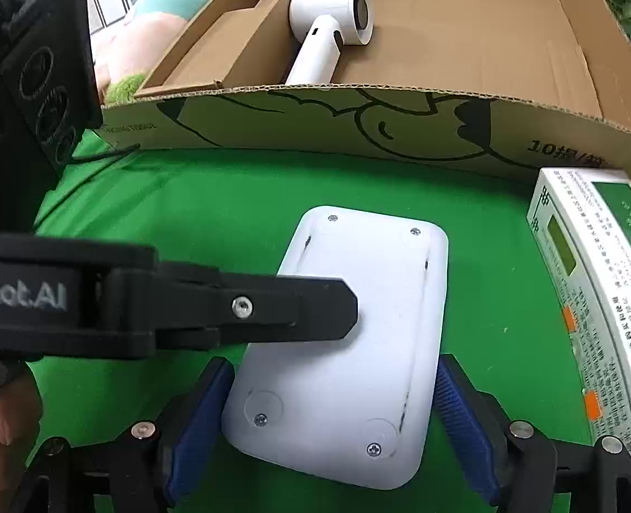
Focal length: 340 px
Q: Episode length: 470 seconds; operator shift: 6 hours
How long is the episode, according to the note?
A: The episode is 470 seconds long.
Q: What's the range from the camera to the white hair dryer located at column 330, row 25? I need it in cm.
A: 21cm
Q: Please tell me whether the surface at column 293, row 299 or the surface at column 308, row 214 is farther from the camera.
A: the surface at column 308, row 214
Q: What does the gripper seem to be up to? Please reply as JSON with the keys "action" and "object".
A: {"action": "grasping or about to grasp", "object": "white rounded rectangular item with screws"}
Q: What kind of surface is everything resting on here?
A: Everything is resting on a bright green surface that looks like cloth.
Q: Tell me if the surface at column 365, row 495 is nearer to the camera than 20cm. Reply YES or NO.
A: YES
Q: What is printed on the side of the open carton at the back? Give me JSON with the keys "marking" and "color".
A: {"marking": "cartoon-style line drawing and some text", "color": "black"}
